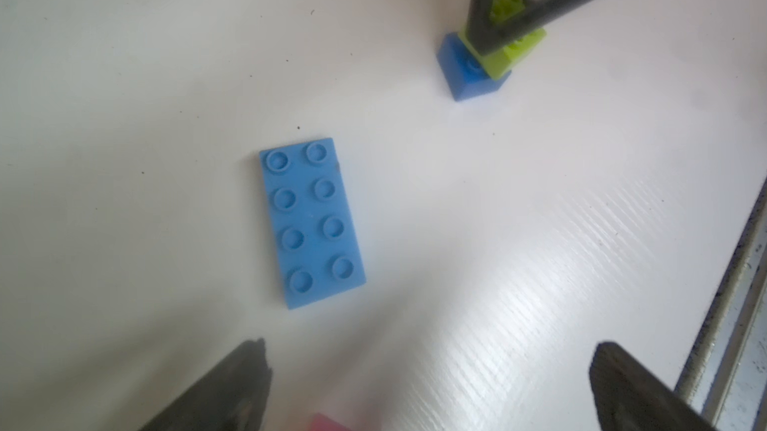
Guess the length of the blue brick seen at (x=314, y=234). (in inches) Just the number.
2.4
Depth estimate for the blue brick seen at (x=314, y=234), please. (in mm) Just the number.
138
